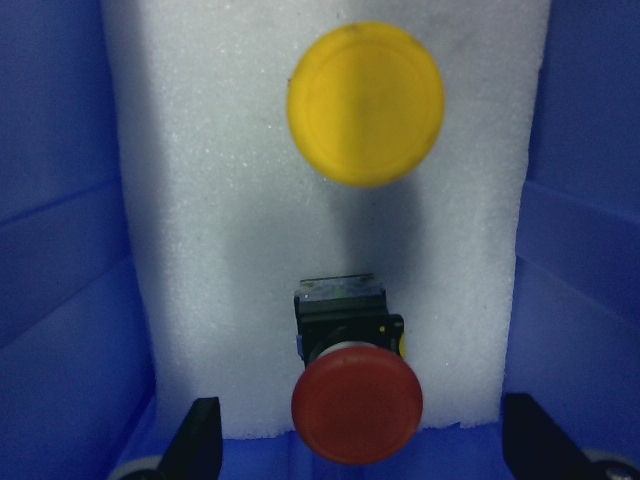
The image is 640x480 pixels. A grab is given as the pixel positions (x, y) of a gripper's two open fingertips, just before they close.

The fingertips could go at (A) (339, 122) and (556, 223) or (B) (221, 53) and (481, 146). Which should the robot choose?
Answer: B

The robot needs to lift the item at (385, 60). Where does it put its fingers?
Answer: [[343, 0], [362, 209]]

